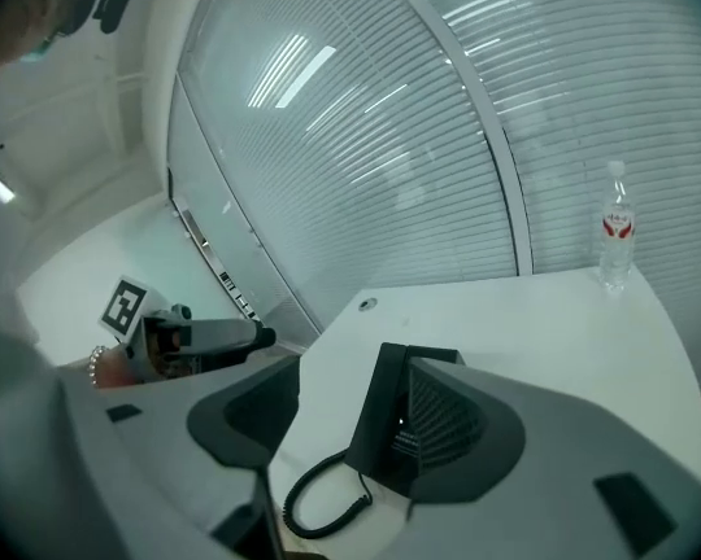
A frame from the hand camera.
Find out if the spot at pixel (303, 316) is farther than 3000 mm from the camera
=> no
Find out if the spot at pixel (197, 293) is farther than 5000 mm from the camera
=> no
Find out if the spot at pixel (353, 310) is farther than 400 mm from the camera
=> yes
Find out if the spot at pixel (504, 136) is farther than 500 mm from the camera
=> no
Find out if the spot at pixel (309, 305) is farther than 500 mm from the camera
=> yes
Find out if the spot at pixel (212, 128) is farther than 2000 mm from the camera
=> no
